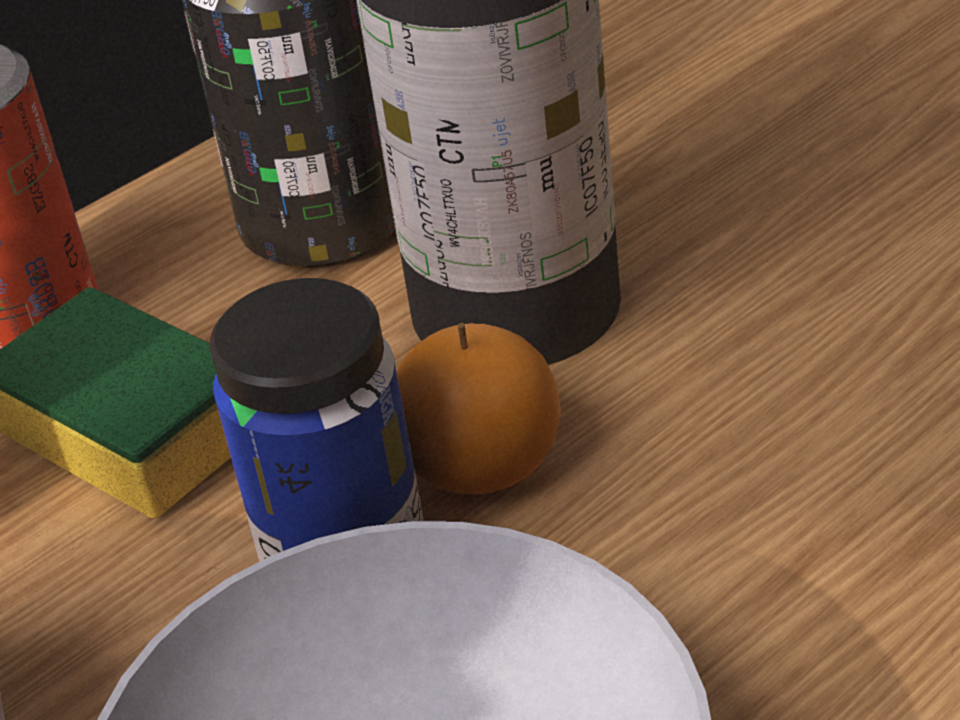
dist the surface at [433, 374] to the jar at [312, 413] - 70 millimeters.
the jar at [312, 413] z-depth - 563 millimeters.
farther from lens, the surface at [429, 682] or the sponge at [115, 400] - The sponge at [115, 400].
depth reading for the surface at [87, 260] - 749 millimeters.
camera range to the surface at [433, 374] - 621 millimeters.
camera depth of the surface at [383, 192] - 761 millimeters.
